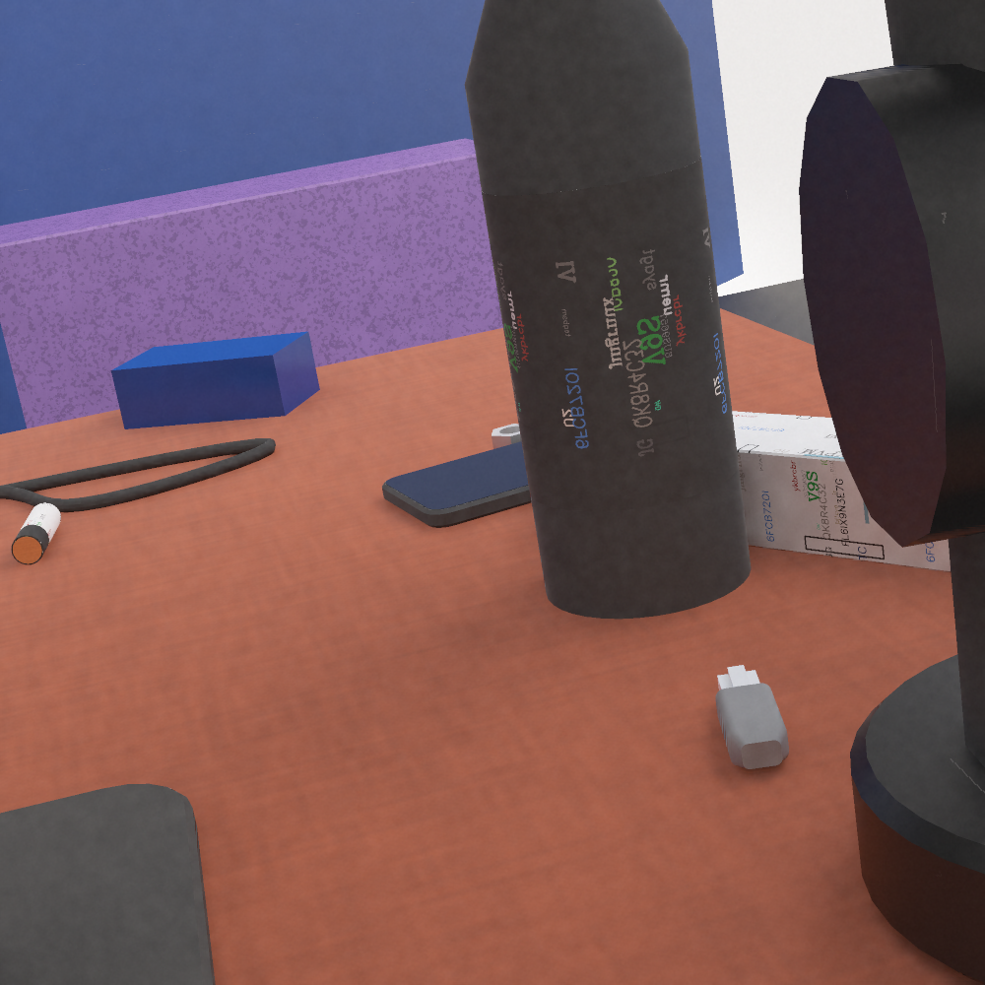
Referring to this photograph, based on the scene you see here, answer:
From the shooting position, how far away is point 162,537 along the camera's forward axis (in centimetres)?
77.5

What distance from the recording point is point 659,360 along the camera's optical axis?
566 mm

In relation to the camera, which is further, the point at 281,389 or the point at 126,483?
the point at 281,389

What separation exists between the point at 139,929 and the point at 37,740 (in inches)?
6.52

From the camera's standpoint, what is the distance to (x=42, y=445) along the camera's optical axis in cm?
98.7

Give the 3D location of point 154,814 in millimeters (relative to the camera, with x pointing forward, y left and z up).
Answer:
(484, 96, -92)

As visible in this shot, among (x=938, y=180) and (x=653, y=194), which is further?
(x=653, y=194)

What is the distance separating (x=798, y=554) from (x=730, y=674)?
0.129m

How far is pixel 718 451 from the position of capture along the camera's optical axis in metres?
0.588

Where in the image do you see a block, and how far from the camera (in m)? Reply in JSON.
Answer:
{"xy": [217, 380], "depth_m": 0.965}

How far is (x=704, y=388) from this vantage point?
22.79 inches

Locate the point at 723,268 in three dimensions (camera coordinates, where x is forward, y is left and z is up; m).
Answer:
(5.826, -0.792, 0.769)

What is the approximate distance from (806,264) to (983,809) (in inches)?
5.10

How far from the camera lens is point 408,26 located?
448.1 centimetres

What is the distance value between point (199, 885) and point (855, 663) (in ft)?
0.701

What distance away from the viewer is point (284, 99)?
4.142 metres

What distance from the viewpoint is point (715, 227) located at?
5.769 meters
